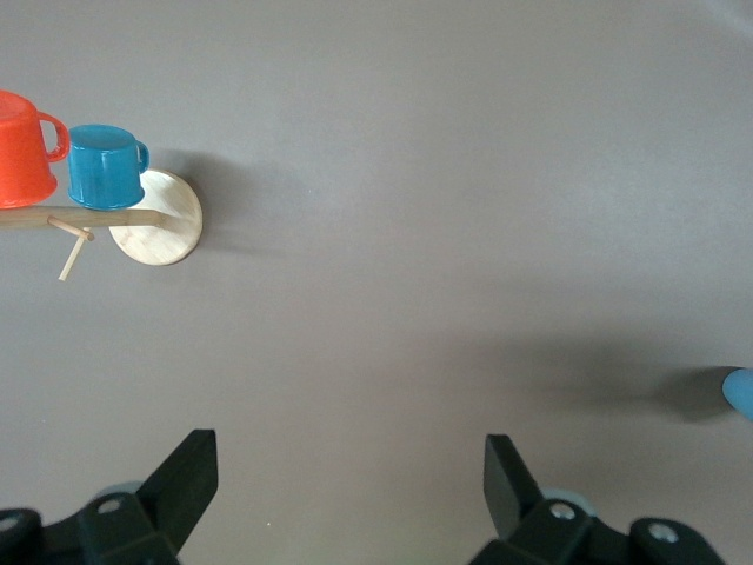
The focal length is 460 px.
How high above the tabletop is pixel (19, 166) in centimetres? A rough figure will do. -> 27 cm
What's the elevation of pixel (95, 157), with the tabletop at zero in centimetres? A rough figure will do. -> 16 cm
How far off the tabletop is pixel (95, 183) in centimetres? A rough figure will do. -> 15 cm
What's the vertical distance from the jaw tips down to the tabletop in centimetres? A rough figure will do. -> 47 cm
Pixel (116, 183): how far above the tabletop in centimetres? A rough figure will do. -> 14 cm
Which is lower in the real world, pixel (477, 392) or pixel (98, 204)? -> pixel (477, 392)
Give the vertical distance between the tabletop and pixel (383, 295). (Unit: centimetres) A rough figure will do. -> 0 cm
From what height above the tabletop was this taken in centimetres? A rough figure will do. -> 62 cm
